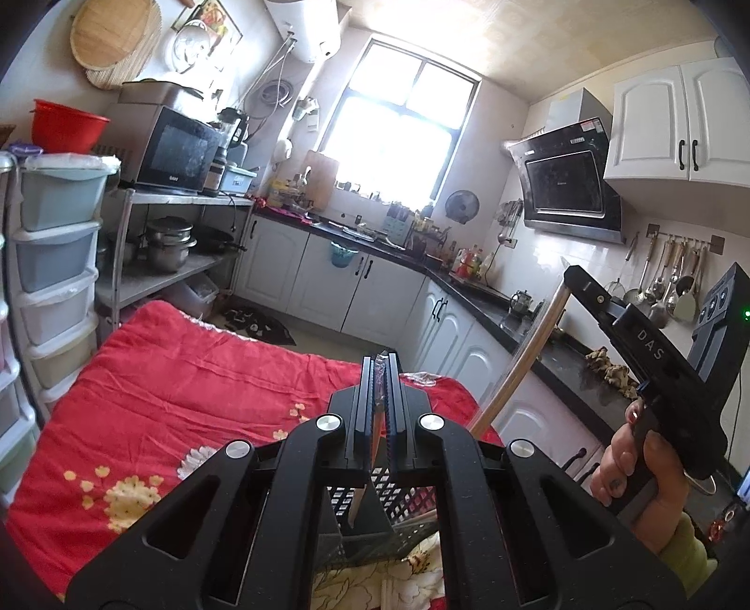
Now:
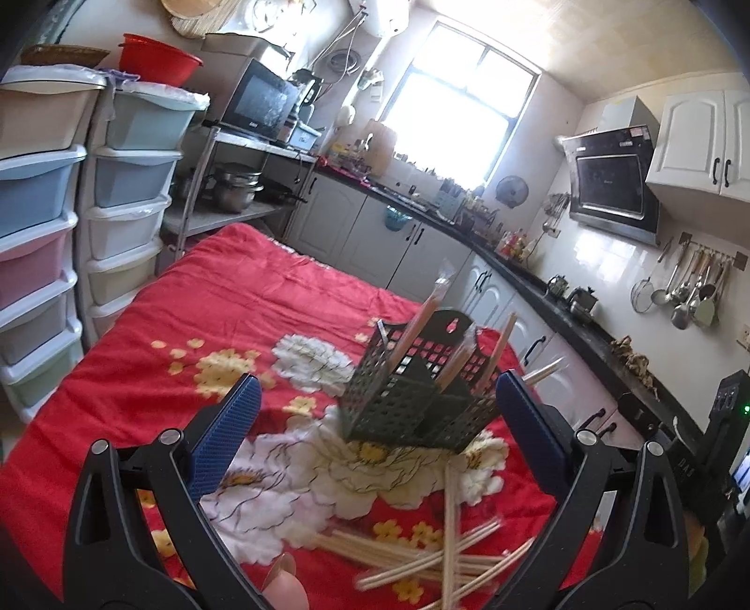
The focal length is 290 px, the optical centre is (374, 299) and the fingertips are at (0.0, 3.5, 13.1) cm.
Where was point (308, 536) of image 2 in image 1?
out of view
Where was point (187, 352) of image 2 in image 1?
[94, 484]
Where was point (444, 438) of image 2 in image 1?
[376, 554]
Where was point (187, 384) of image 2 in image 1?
[100, 518]
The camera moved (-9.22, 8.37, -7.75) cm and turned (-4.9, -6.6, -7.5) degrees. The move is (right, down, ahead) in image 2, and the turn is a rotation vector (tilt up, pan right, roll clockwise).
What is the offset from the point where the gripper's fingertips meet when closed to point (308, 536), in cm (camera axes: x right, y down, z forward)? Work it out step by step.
Match in image 1: out of view, so can't triangulate
Depth by eye ≈ 17.1 cm
Right of the camera ≈ -5.3 cm
Down from the camera ≈ 19.2 cm
From the fingertips = (right, down, depth) - fingertips = (-5.3, 19.2, 17.1) - (0.0, 3.5, 13.1) = (-5.3, 15.7, 4.0) cm
If I closed now, would that point be between the fingertips? no
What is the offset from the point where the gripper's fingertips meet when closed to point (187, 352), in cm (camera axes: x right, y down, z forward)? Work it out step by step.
Match in image 1: (94, 484)
Lens distortion: too large to triangulate
Depth by eye ≈ 26.9 cm
Right of the camera ≈ -20.8 cm
Down from the camera ≈ 5.9 cm
From the fingertips = (right, down, depth) - fingertips = (-20.8, 5.9, 26.9) - (0.0, 3.5, 13.1) = (-20.8, 2.4, 13.8) cm
If I closed now, would that point be between the fingertips? no
